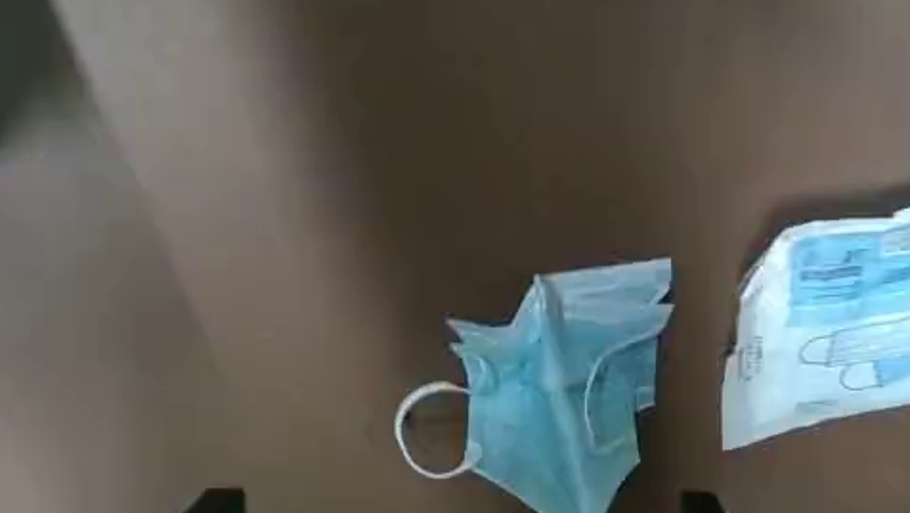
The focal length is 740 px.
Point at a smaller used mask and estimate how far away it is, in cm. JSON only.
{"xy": [561, 379], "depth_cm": 34.0}
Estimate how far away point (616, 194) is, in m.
0.329
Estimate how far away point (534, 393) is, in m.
0.349
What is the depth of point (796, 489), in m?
0.459
